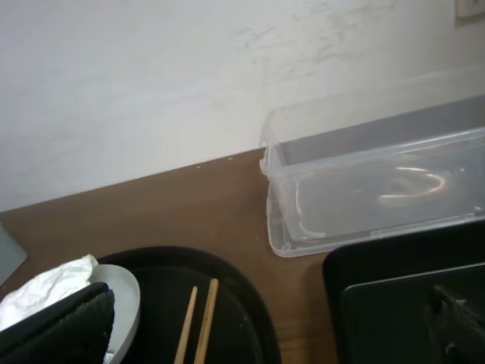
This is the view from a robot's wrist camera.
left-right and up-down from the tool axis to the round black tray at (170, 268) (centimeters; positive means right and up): -11.3, -17.9
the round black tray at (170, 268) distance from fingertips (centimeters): 31.3
